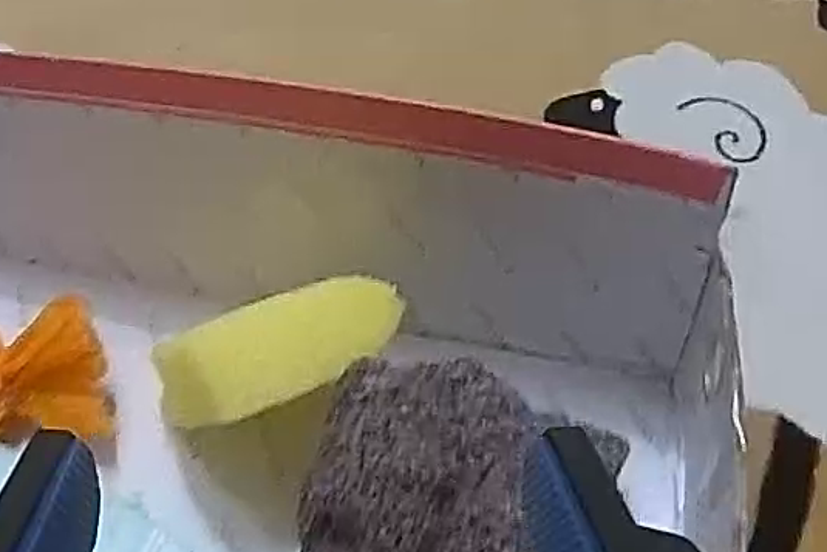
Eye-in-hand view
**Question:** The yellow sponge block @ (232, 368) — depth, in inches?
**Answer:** 8.9 in

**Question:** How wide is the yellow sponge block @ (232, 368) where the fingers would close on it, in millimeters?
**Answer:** 26 mm

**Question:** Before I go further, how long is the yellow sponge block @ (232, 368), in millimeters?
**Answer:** 66 mm

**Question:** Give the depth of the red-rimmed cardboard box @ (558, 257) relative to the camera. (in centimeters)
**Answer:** 26.9 cm

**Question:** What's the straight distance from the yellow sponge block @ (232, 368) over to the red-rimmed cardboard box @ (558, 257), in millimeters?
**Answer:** 102 mm

